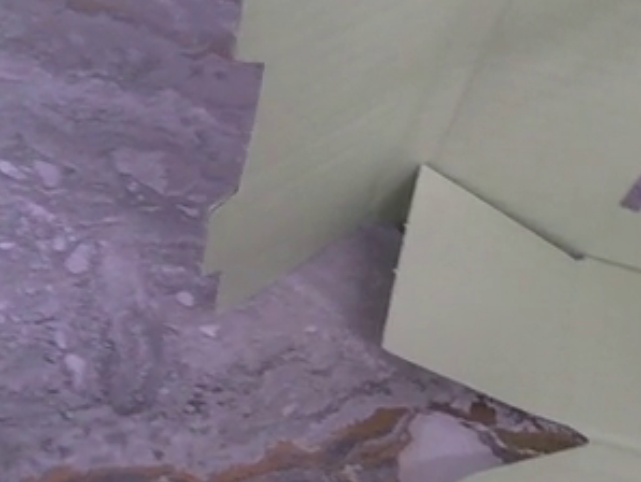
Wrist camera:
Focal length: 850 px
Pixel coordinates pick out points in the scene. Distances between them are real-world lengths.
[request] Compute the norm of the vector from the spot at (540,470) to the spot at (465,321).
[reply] 3.1 cm
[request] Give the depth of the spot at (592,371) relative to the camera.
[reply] 16.2 cm
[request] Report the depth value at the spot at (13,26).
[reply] 16.7 cm
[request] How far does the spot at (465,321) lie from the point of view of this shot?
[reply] 15.4 cm
